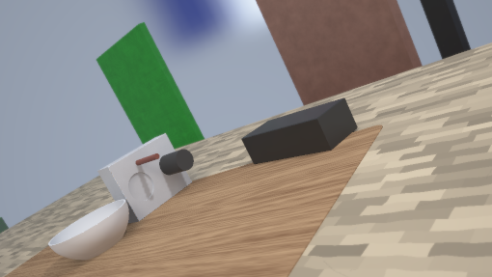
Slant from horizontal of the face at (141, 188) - 90°
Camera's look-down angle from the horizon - 9°
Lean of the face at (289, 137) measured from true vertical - 0°
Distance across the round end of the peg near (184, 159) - 0.028 m
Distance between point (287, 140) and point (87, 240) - 0.241 m
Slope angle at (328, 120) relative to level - 90°
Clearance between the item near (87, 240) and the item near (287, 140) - 0.157 m
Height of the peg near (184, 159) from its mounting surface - 0.039 m
